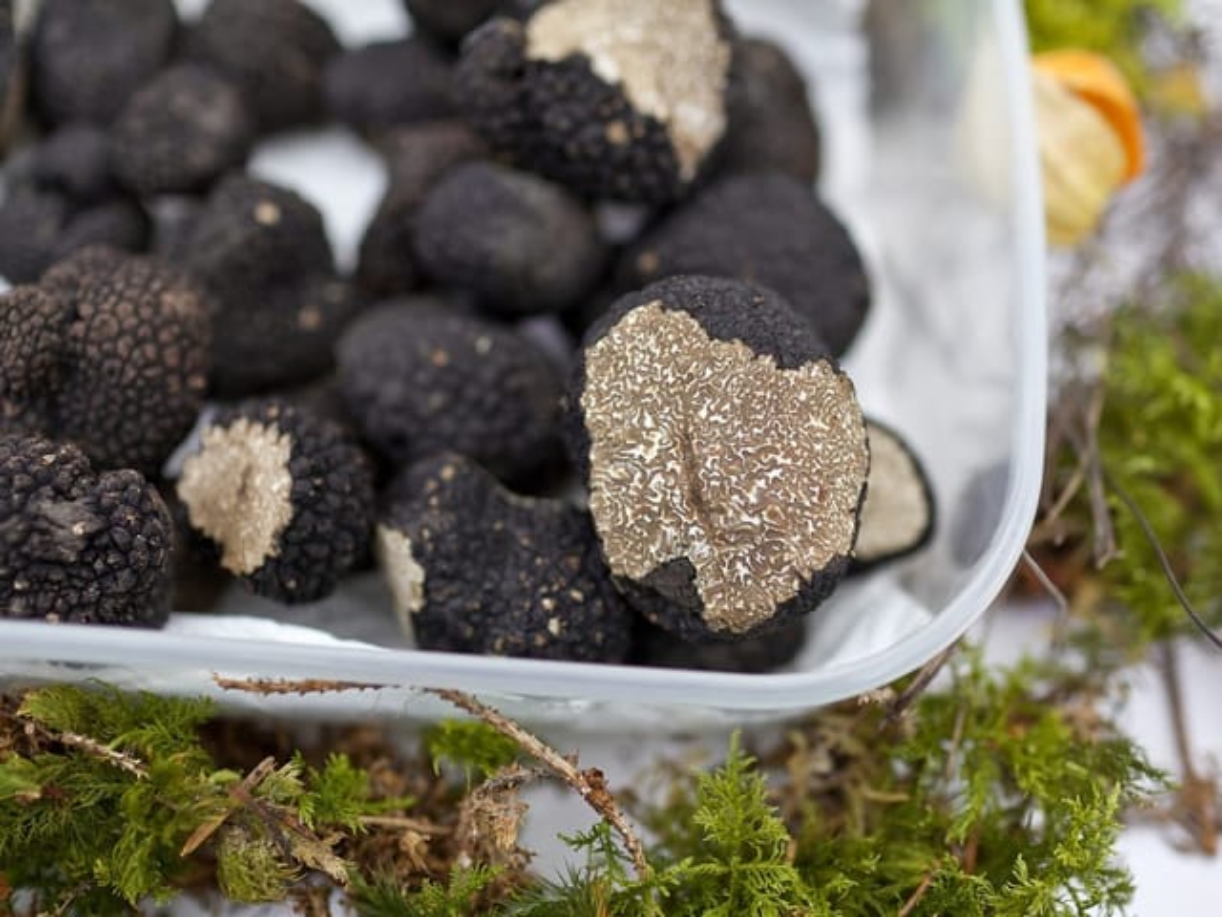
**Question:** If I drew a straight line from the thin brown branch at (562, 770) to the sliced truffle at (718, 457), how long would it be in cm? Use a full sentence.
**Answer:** The distance of the thin brown branch at (562, 770) from the sliced truffle at (718, 457) is about 4.9 cm.

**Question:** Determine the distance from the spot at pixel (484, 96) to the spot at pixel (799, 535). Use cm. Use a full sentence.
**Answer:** As the crow flies, the spot at pixel (484, 96) to the spot at pixel (799, 535) is 9.3 cm.

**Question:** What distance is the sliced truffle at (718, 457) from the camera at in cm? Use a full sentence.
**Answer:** The sliced truffle at (718, 457) is at a depth of 25.1 cm.

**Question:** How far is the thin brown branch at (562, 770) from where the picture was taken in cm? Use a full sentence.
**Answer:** The thin brown branch at (562, 770) lies at roughly 24.9 cm from the camera.

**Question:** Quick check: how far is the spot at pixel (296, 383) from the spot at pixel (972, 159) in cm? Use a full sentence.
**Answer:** The distance separating the spot at pixel (296, 383) and the spot at pixel (972, 159) is roughly 12.1 cm.

